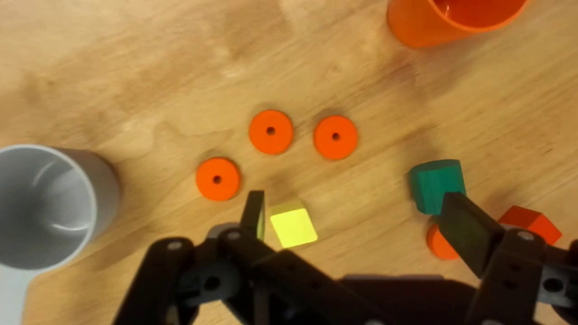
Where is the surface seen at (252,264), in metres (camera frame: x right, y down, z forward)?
(-0.011, 0.029, 0.094)

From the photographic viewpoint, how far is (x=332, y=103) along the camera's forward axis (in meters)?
0.289

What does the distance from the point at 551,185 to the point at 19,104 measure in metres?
0.472

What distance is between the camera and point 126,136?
0.277 metres

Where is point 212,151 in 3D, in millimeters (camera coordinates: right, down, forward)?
(-67, -11, 284)

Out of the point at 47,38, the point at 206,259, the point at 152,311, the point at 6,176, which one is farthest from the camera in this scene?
the point at 47,38

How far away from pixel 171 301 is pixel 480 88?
312mm

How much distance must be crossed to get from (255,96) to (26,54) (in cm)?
18.5

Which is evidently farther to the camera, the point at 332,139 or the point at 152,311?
the point at 332,139

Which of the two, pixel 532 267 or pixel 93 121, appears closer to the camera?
pixel 532 267

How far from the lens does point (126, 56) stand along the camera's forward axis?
0.272 metres

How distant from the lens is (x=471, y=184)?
12.03 inches

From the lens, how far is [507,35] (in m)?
0.297

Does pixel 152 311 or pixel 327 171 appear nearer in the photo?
pixel 152 311

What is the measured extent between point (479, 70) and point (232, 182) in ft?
0.790

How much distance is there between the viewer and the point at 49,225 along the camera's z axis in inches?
10.76

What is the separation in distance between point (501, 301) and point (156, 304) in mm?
83

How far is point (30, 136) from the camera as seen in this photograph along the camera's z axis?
27.1cm

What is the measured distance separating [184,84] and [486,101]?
0.877 ft

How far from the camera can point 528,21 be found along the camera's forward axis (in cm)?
29.7

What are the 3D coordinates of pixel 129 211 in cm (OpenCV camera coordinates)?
(-13.7, 4.0, 28.2)

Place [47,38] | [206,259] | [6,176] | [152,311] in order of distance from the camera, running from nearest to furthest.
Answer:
[152,311], [206,259], [6,176], [47,38]

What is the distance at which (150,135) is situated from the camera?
0.279m
